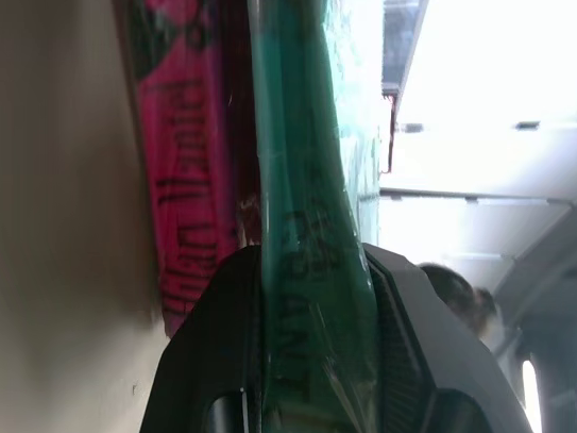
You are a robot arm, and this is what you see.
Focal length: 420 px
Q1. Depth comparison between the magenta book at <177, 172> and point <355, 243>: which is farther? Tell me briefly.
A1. The magenta book at <177, 172>, by depth.

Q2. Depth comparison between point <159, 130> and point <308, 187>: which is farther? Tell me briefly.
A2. Point <159, 130>, by depth.

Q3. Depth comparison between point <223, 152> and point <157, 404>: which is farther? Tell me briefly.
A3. Point <223, 152>, by depth.

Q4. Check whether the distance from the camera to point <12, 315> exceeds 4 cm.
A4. Yes.

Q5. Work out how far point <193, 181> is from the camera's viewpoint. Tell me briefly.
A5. Estimated at 9.2 cm.

